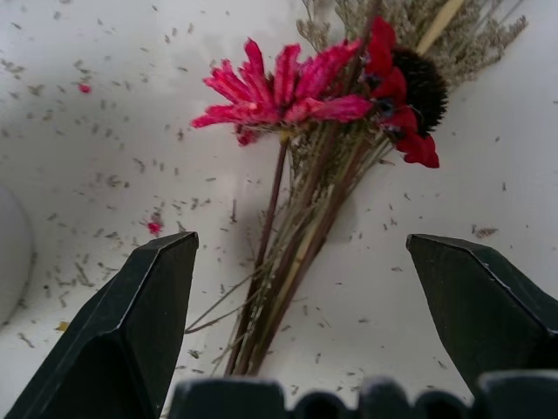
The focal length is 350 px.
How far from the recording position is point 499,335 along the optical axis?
2.63 inches

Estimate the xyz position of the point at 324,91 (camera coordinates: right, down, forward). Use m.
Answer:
(0.015, -0.035, 0.104)

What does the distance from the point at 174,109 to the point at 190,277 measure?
0.240ft

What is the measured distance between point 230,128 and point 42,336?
10.5 cm

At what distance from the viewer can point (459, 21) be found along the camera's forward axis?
0.128m

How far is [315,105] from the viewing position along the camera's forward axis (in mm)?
100

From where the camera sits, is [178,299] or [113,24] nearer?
[178,299]

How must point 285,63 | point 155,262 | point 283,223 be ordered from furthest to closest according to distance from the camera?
point 283,223, point 285,63, point 155,262

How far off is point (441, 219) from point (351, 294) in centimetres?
4.5

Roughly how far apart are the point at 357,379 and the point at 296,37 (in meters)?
0.134

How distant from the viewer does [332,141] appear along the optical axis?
11.8 cm

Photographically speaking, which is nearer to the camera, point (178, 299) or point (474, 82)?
point (178, 299)

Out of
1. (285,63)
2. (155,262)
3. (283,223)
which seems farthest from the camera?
(283,223)

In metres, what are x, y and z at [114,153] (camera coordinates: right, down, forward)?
(-0.064, -0.022, 0.136)

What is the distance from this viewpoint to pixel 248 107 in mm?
104

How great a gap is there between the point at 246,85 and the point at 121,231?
2.85 inches

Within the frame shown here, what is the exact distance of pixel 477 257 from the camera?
7.4 cm

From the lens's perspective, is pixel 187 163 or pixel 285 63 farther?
pixel 187 163

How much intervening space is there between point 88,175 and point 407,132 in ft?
0.386

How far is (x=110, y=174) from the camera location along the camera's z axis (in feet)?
0.442

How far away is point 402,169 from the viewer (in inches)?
5.24

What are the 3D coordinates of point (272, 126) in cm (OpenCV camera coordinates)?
(-0.1, -2.6, 10.9)

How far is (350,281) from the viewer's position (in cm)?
12.8
